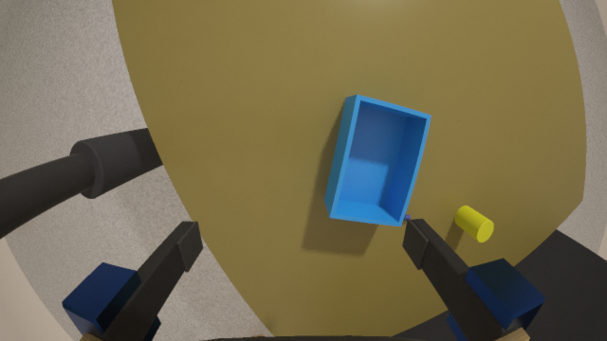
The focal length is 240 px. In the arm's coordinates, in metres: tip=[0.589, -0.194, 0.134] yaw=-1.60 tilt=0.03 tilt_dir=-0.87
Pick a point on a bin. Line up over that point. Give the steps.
Bin: at (376, 161)
Where the gripper would land: (298, 163)
Offset right in the image ~ 0.092 m
Offset up in the image ~ 0.003 m
Image right, in the arm's axes = (cos(yaw), sin(yaw)) = (cos(-1.60), sin(-1.60)) = (-0.029, -1.000)
Image up, in the arm's axes = (-sin(yaw), cos(yaw)) = (1.000, -0.029)
Move = offset right * image right + offset up * image up = 0.092 * (-0.029, -1.000) + 0.003 * (1.000, -0.029) = (0.000, -0.092) m
New position = tip + move = (0.589, -0.194) + (0.000, -0.092) = (0.589, -0.286) m
Length of the move = sqrt(0.000**2 + (-0.092)**2) = 0.092 m
Lined up before moving (within 0.02 m)? 0.092 >= 0.02, so no
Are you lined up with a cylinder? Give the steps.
Cylinder: at (474, 224)
Where the gripper would land: (298, 163)
Offset right in the image ~ 0.231 m
Offset up in the image ~ -0.074 m
Image right, in the arm's axes = (cos(yaw), sin(yaw)) = (cos(-1.60), sin(-1.60)) = (-0.029, -1.000)
Image up, in the arm's axes = (-sin(yaw), cos(yaw)) = (1.000, -0.029)
Move = offset right * image right + offset up * image up = 0.231 * (-0.029, -1.000) + (-0.074) * (1.000, -0.029) = (-0.081, -0.229) m
New position = tip + move = (0.589, -0.194) + (-0.081, -0.229) = (0.508, -0.423) m
Length of the move = sqrt((-0.081)**2 + (-0.229)**2) = 0.243 m
Lined up (within 0.02 m)? 0.243 >= 0.02, so no
